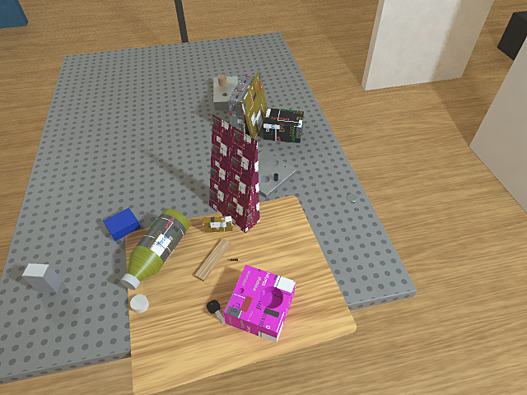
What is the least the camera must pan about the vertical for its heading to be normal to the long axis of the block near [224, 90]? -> 85 deg
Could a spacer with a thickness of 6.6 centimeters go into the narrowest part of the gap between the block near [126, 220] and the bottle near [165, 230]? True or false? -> false
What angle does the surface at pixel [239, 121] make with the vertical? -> 0 deg
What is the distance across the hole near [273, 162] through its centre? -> 2.6 centimeters
